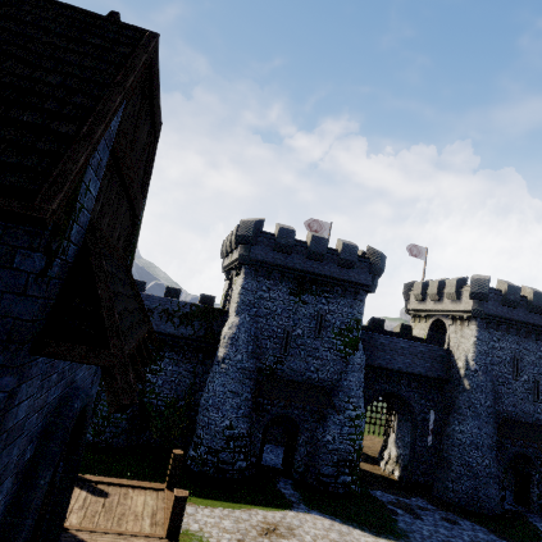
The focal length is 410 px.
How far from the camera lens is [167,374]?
31281 mm

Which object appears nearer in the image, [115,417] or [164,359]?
[115,417]

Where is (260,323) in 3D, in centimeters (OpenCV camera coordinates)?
(-75, 359, 3008)

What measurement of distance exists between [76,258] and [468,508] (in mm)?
36260

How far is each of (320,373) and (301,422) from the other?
356cm

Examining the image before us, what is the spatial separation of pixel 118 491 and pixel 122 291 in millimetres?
9119

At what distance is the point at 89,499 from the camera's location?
1201cm

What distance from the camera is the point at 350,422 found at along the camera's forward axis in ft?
99.7

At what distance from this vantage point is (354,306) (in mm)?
31926

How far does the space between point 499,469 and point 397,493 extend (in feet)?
28.4

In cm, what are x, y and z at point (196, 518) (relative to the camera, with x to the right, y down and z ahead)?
(-356, 1163, 2094)

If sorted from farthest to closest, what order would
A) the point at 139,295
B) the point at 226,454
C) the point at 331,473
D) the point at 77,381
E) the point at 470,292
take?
the point at 470,292 > the point at 331,473 > the point at 226,454 > the point at 139,295 > the point at 77,381

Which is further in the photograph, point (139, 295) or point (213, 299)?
point (213, 299)

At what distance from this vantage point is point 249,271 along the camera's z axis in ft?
99.0

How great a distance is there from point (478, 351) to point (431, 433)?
305 inches

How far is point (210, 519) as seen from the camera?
21084mm

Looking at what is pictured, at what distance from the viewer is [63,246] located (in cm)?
375

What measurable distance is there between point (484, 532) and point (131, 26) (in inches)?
1328

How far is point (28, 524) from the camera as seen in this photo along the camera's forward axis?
15.4 feet

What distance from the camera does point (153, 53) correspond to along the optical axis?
5.49 m

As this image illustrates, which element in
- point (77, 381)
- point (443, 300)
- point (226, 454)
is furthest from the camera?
point (443, 300)

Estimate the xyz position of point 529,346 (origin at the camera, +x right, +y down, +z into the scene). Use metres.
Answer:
(21.76, 6.11, 35.47)

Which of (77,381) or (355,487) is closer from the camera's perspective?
(77,381)
